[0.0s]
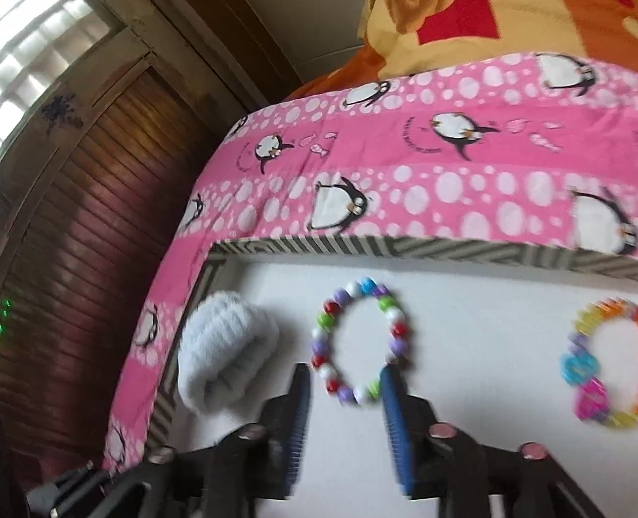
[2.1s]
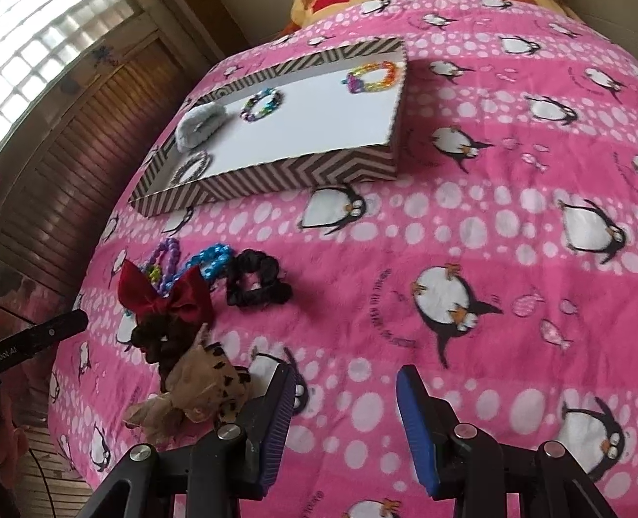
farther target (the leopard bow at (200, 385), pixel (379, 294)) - Pixel (379, 294)
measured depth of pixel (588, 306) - 12.1 cm
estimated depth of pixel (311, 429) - 15.2 cm
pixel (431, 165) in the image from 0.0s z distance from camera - 19.9 cm
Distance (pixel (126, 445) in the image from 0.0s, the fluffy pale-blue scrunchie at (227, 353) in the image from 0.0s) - 19.9 cm
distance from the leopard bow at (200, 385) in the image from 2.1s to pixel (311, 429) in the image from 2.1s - 6.8 cm
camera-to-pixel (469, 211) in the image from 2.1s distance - 18.3 cm
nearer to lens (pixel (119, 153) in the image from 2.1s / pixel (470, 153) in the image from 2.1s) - Pixel (470, 153) in the image from 2.1s
